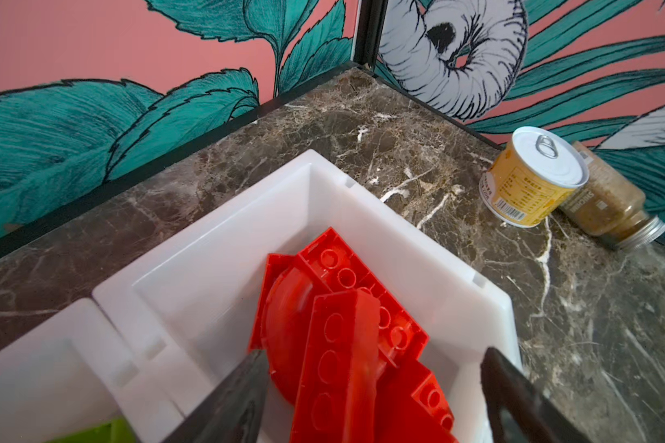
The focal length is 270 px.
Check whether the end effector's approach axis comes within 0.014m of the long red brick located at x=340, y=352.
No.

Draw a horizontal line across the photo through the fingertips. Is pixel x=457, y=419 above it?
No.

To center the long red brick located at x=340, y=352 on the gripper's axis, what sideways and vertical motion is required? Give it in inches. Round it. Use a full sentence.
The in-plane displacement from the gripper axis to the long red brick located at x=340, y=352 amounts to 1in left and 1in down.

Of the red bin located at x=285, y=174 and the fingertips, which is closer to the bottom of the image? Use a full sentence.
The fingertips are nearer the bottom of the image than the red bin located at x=285, y=174.

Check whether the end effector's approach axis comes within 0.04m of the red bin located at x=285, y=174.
No.

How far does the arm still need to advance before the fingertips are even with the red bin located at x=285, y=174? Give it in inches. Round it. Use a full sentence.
Measured along the approach axis, the fingertips are short of the red bin located at x=285, y=174 by 3in.

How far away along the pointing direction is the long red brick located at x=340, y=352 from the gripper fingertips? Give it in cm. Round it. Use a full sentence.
For the fingertips to be even with the long red brick located at x=340, y=352, the arm must advance 2cm.

